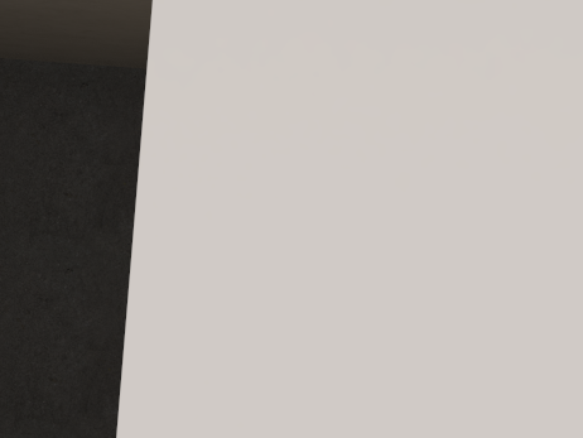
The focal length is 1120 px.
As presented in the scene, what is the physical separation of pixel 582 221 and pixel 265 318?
63cm

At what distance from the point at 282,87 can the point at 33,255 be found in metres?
4.10

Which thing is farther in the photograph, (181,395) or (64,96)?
(64,96)

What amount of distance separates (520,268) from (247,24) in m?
0.70

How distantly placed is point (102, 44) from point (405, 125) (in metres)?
3.60

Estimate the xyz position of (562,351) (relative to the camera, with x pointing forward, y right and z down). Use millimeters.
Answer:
(2111, 511, 251)

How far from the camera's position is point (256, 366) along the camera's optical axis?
7.02ft

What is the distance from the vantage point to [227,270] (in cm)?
215

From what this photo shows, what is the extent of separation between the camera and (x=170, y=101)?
2.18m

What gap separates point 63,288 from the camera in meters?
5.99

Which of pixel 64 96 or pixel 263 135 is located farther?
pixel 64 96

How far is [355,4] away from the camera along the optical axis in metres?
2.17

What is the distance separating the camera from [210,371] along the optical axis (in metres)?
2.14

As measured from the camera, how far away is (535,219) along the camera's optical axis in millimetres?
2129

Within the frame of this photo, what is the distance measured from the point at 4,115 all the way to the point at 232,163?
4.18 m

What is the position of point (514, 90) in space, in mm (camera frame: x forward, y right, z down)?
(2145, 420, -241)

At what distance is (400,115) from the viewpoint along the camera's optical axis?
216 cm

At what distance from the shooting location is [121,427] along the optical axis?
2.15m

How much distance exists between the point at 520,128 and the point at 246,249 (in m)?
0.57

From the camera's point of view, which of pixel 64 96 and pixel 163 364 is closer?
pixel 163 364

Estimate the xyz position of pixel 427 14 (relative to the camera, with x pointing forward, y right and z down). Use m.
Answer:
(2.16, 0.26, -0.39)
